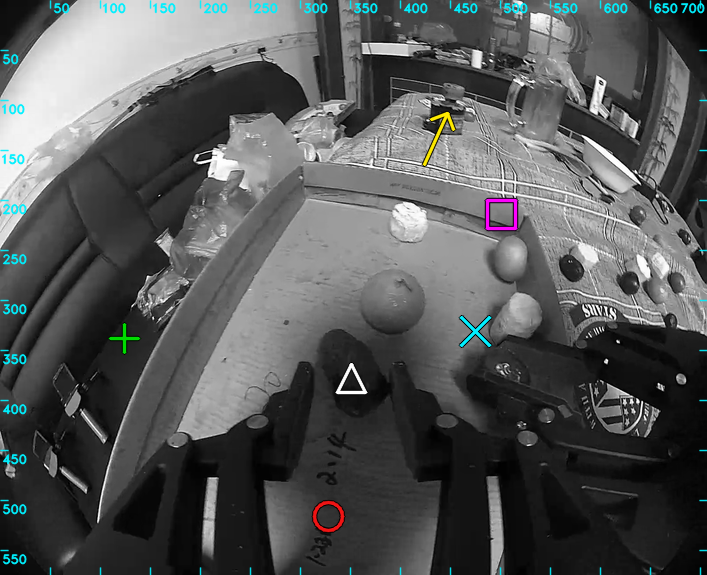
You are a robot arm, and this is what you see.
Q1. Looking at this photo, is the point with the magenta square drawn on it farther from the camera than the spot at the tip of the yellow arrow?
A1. No.

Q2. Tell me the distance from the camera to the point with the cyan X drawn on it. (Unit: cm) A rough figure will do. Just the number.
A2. 16

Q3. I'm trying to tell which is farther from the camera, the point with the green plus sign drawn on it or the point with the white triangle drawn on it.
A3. point with the green plus sign drawn on it

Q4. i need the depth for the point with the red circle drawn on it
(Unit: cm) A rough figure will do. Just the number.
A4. 10

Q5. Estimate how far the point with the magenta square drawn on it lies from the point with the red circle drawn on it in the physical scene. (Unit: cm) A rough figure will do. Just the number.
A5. 24

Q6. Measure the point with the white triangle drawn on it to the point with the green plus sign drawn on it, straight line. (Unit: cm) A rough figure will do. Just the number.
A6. 80

